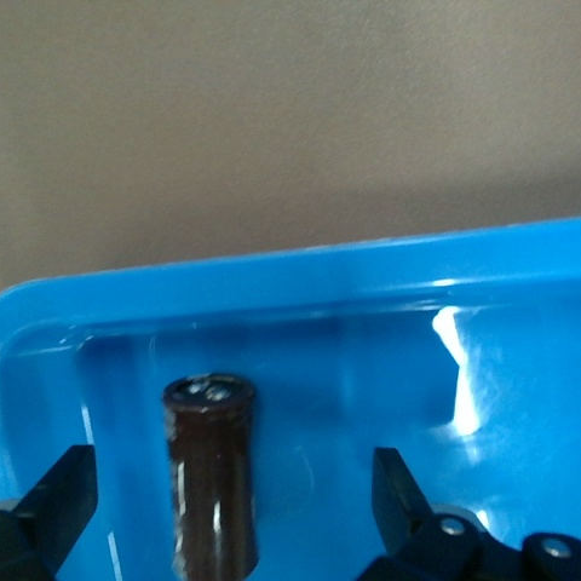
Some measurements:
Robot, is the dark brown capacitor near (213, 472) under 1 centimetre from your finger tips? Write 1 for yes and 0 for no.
0
